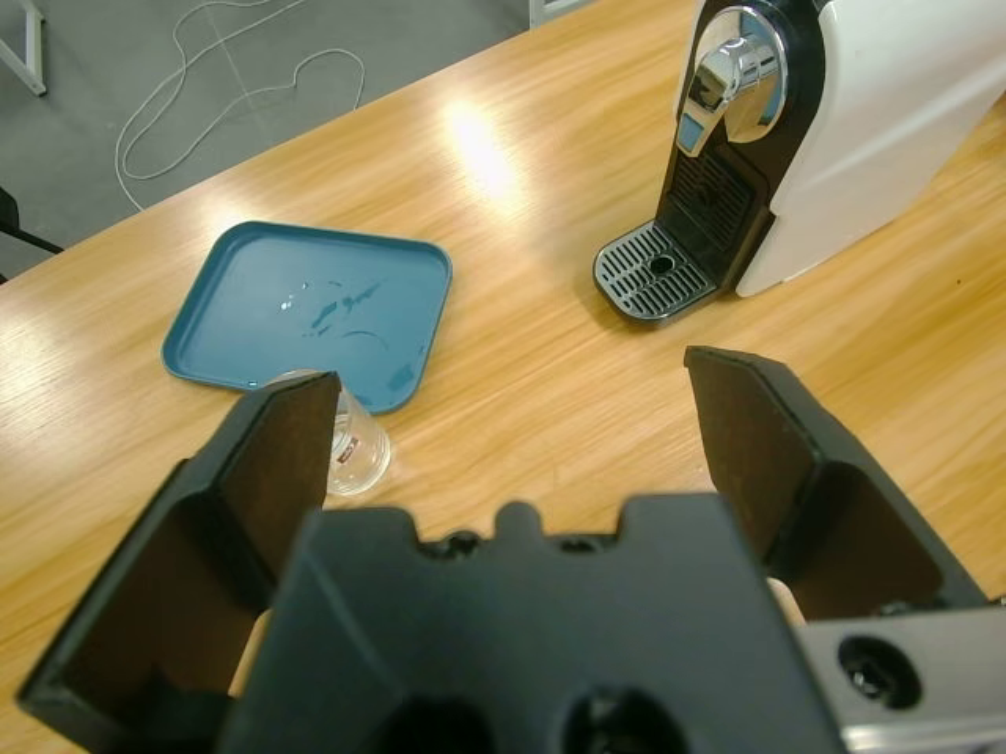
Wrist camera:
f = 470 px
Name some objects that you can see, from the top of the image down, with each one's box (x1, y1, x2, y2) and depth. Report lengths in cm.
white coffee machine: [594, 0, 1006, 322]; 23.2 cm
blue tray: [162, 221, 451, 413]; 43.1 cm
clear glass cup: [270, 369, 391, 496]; 32.6 cm

